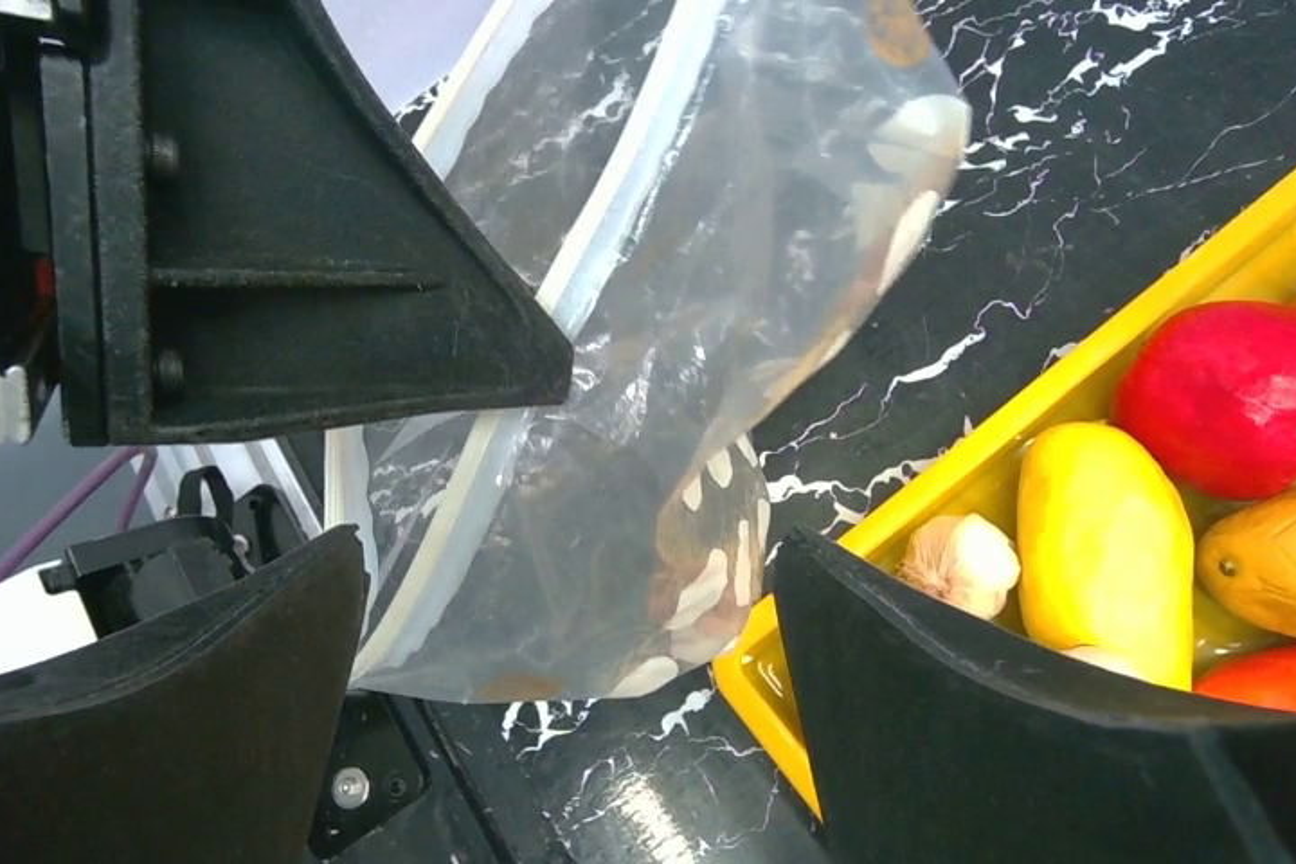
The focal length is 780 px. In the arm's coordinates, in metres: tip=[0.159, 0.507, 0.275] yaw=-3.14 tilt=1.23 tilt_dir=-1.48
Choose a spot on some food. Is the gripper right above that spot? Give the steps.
Food: pixel (1102, 526)
Where the gripper would land: (682, 644)
Gap right in the image ~ 0.174 m
Gap up in the image ~ 0.035 m
Image right, in the arm's axes = (cos(yaw), sin(yaw)) = (cos(-3.14), sin(-3.14)) = (-1.000, -0.002)
Image up, in the arm's axes = (-sin(yaw), cos(yaw)) = (0.002, -1.000)
Move = gap right * image right + gap up * image up = 0.174 * (-1.000, -0.002) + 0.035 * (0.002, -1.000) = (-0.174, -0.035) m
Target = tip + move = (0.159, 0.507) + (-0.174, -0.035) = (-0.015, 0.472) m
Length of the move = sqrt((-0.174)**2 + (-0.035)**2) = 0.177 m
Lined up (within 0.02 m)? 0.177 >= 0.02, so no
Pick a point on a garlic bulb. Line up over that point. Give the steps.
Garlic bulb: pixel (960, 566)
Where the gripper would land: (682, 644)
Gap right in the image ~ 0.122 m
Gap up in the image ~ 0.024 m
Image right, in the arm's axes = (cos(yaw), sin(yaw)) = (cos(-3.14), sin(-3.14)) = (-1.000, -0.002)
Image up, in the arm's axes = (-sin(yaw), cos(yaw)) = (0.002, -1.000)
Move = gap right * image right + gap up * image up = 0.122 * (-1.000, -0.002) + 0.024 * (0.002, -1.000) = (-0.122, -0.024) m
Target = tip + move = (0.159, 0.507) + (-0.122, -0.024) = (0.037, 0.483) m
Length of the move = sqrt((-0.122)**2 + (-0.024)**2) = 0.124 m
Lined up before moving (within 0.02 m)? 0.124 >= 0.02, so no
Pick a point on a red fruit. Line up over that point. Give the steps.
Red fruit: pixel (1224, 405)
Where the gripper would land: (682, 644)
Gap right in the image ~ 0.219 m
Gap up in the image ~ 0.075 m
Image right, in the arm's axes = (cos(yaw), sin(yaw)) = (cos(-3.14), sin(-3.14)) = (-1.000, -0.002)
Image up, in the arm's axes = (-sin(yaw), cos(yaw)) = (0.002, -1.000)
Move = gap right * image right + gap up * image up = 0.219 * (-1.000, -0.002) + 0.075 * (0.002, -1.000) = (-0.219, -0.075) m
Target = tip + move = (0.159, 0.507) + (-0.219, -0.075) = (-0.060, 0.432) m
Length of the move = sqrt((-0.219)**2 + (-0.075)**2) = 0.231 m
Lined up before moving (within 0.02 m)? 0.231 >= 0.02, so no
